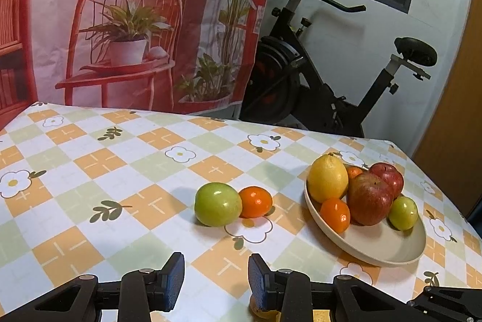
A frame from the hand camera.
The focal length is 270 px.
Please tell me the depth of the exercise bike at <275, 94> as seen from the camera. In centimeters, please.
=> Depth: 133.0 cm.
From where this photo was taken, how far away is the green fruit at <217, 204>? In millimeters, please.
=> Depth: 259 mm.
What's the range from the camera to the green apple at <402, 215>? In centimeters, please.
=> It's about 30.3 cm away.
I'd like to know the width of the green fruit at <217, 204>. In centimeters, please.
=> The green fruit at <217, 204>: about 4.7 cm.
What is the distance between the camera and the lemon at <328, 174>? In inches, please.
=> About 12.0 in.
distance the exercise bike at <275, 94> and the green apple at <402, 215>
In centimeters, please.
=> About 116.7 cm.
